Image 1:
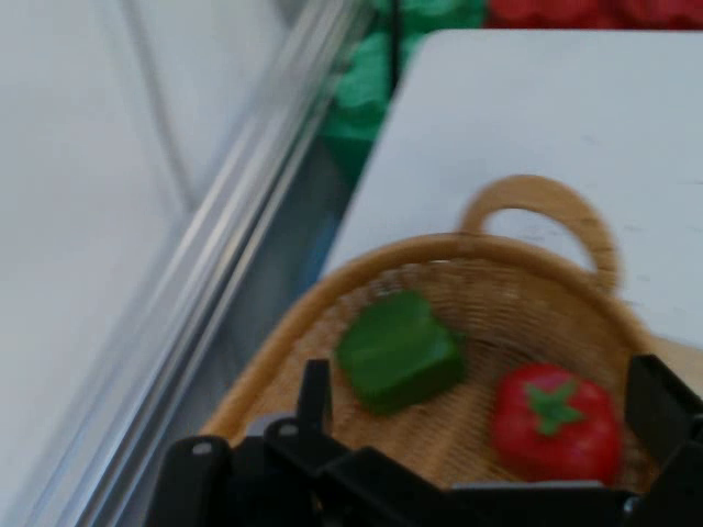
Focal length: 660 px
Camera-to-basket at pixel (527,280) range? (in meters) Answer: 0.434 meters.
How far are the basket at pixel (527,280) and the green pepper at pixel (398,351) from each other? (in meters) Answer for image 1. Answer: 0.098 meters.
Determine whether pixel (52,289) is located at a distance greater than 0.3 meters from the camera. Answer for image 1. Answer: Yes.
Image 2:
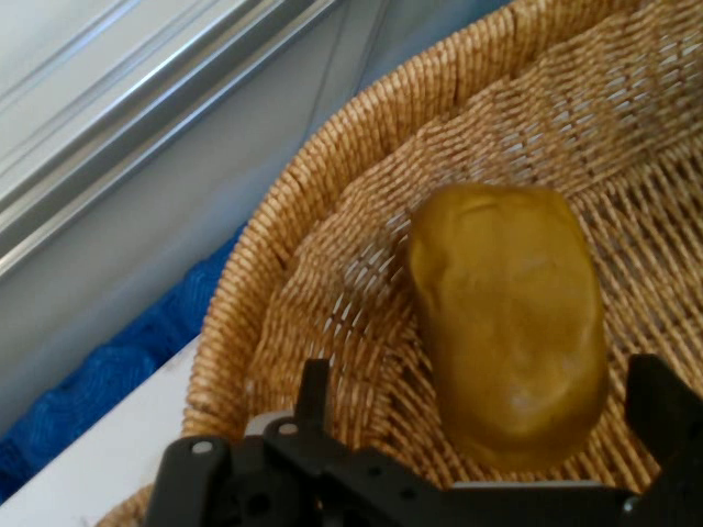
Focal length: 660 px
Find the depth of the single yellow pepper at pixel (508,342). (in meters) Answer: 0.181 meters.
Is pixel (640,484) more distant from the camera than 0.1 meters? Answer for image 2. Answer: Yes.
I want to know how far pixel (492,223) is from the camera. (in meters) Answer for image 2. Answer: 0.191 meters.
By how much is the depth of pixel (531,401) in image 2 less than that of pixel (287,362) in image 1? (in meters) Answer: 0.276 meters.
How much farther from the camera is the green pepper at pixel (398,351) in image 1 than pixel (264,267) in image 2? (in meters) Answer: 0.226 meters.
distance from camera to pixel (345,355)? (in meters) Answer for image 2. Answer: 0.229 meters.
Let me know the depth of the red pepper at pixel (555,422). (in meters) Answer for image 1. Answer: 0.381 meters.
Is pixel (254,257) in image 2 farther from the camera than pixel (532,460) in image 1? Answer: No.
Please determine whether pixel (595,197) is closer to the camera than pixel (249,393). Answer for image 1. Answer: No.
